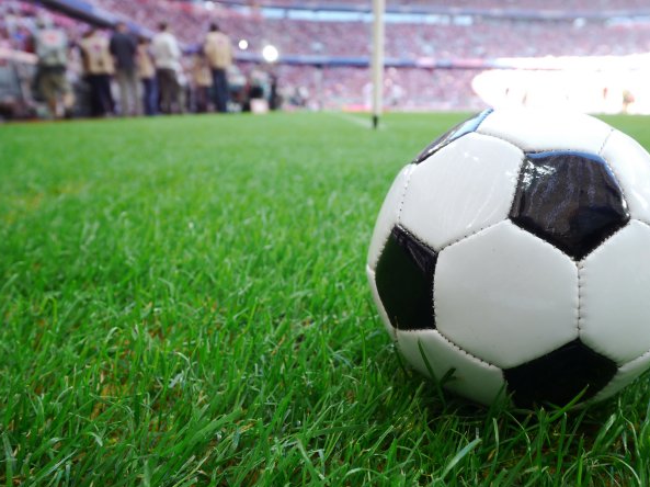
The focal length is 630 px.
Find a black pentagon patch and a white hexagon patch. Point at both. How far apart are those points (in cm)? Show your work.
Black pentagon patch: pixel (569, 201), depth: about 40.1 cm
White hexagon patch: pixel (505, 295), depth: about 39.4 cm
Gap in the image plane: about 7.2 cm
Depth gap = 40.1 - 39.4 = 0.7 cm
Total distance = sqrt(gap in the image plane^2 + depth gap^2) = sqrt(7.2^2 + 0.7^2) = 7.2 cm
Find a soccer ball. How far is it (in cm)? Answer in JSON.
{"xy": [532, 258], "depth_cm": 39.2}
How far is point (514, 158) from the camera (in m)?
0.42
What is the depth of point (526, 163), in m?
0.42
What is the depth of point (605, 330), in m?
0.40
